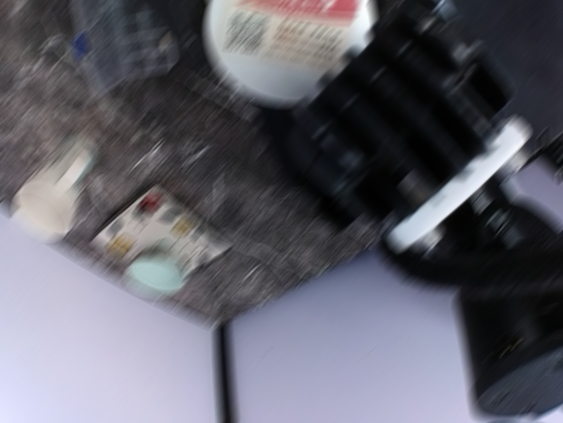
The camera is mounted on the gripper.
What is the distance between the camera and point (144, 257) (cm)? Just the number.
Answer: 48.6
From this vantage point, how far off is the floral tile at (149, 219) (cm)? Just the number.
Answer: 50.9
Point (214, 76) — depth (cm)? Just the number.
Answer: 37.0
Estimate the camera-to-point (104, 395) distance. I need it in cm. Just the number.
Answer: 45.8
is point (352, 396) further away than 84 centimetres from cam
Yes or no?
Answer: no
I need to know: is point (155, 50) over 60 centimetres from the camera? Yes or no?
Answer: no
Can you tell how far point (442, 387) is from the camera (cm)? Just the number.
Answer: 45.4
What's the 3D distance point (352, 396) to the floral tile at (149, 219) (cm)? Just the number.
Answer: 54.3
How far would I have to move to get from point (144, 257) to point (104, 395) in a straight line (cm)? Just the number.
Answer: 32.1
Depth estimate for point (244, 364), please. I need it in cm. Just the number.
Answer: 77.0
